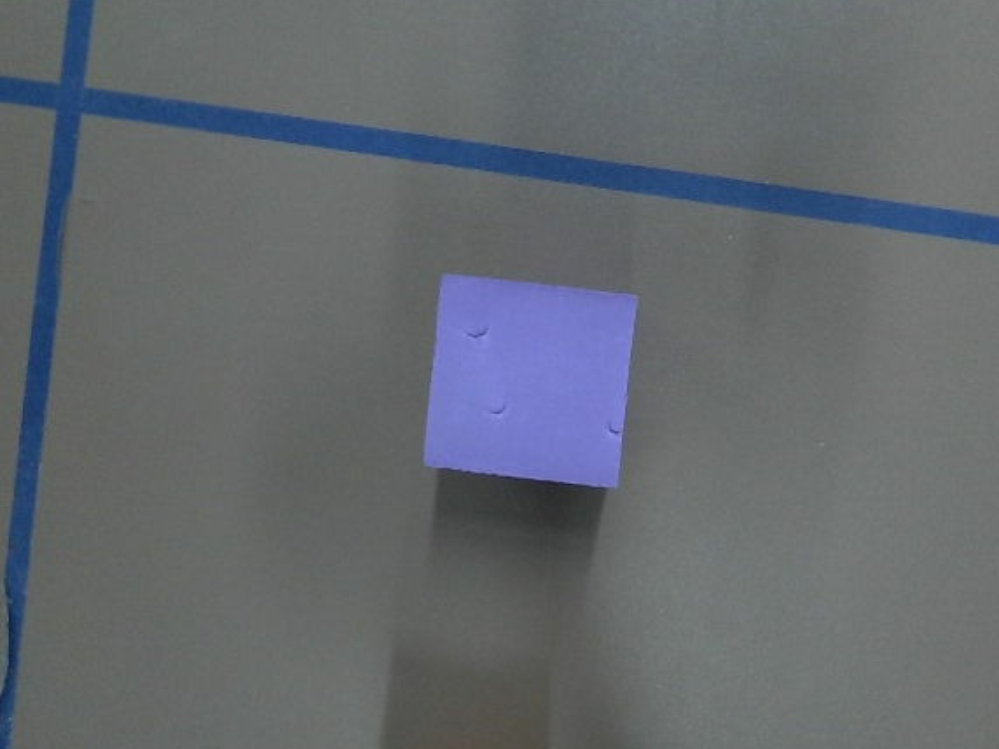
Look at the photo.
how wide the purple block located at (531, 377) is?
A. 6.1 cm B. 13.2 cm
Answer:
A
